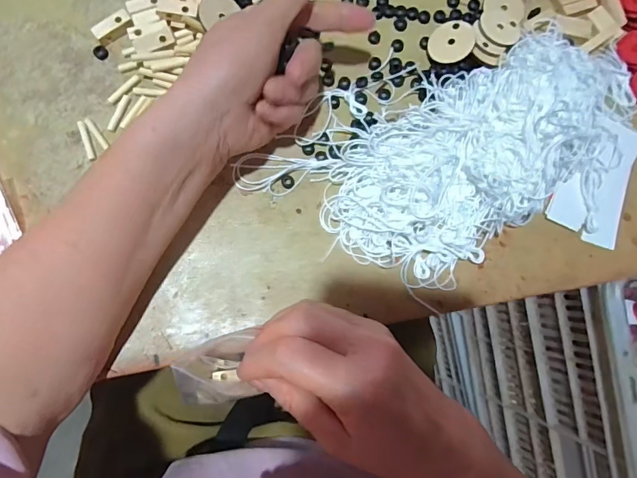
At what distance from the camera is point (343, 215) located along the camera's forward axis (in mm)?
313

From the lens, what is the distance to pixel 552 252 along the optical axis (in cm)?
33.8

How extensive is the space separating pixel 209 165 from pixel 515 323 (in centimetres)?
52.0

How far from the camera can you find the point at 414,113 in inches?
12.35

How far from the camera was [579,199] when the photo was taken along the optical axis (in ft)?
1.13

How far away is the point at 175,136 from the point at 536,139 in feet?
0.81

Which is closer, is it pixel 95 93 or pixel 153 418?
pixel 95 93

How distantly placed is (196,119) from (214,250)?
102mm

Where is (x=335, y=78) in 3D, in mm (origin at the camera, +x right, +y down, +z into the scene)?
(12, -127, 337)

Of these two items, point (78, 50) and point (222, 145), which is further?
point (78, 50)

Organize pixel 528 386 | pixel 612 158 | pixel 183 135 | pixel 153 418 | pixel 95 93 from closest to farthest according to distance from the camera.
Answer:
pixel 183 135
pixel 95 93
pixel 612 158
pixel 153 418
pixel 528 386

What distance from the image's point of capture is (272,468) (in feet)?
1.18

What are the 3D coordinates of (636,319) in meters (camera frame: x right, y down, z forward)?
(0.337, 0.087, 0.466)

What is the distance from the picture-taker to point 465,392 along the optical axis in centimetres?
77.0

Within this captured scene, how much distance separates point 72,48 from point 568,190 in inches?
15.82

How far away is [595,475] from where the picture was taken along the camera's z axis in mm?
488

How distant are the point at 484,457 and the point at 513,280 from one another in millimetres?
140

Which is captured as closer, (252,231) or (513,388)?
(252,231)

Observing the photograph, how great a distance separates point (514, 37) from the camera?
34.3 centimetres

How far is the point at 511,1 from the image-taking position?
36.5 centimetres

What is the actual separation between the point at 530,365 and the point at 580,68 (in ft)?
1.35

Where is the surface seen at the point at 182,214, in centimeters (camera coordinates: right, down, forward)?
(-8.8, -1.6, 25.9)

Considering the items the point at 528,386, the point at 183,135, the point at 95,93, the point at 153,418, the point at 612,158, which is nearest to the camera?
the point at 183,135
